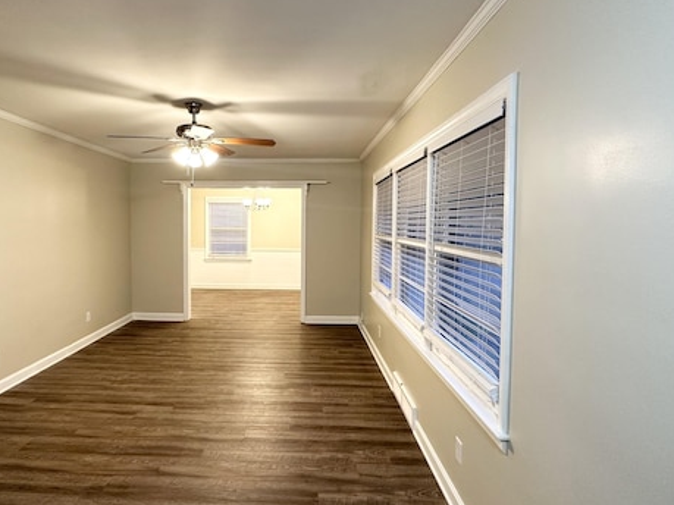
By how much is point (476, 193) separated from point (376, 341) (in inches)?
110

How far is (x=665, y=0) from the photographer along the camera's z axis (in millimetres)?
914

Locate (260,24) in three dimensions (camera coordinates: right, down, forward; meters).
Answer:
(-0.37, -1.10, 1.72)

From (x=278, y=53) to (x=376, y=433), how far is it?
2570 millimetres

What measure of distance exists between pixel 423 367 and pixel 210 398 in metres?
1.80

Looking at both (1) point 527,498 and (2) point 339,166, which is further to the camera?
(2) point 339,166

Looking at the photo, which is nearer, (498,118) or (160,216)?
(498,118)

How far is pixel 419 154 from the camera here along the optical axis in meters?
2.69

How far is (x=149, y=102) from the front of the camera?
8.84 ft

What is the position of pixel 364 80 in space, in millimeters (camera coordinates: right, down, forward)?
(164, -1141, 2464)

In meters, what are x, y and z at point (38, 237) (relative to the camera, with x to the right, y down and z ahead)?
(-2.93, -0.15, 3.31)

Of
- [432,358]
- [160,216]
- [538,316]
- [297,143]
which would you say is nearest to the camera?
[538,316]

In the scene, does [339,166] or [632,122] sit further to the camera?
[339,166]

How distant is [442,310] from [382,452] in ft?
3.37

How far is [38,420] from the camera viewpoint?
2.61m

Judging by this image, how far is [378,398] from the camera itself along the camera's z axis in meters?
3.34

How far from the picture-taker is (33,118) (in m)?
3.02

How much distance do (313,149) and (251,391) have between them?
114 inches

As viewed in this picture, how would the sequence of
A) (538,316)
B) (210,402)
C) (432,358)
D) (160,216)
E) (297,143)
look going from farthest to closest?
(160,216) > (297,143) > (210,402) > (432,358) > (538,316)

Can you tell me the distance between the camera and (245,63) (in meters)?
2.12

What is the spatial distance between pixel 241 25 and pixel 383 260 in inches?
115

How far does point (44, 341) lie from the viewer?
3.51m

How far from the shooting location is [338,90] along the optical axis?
8.63 feet
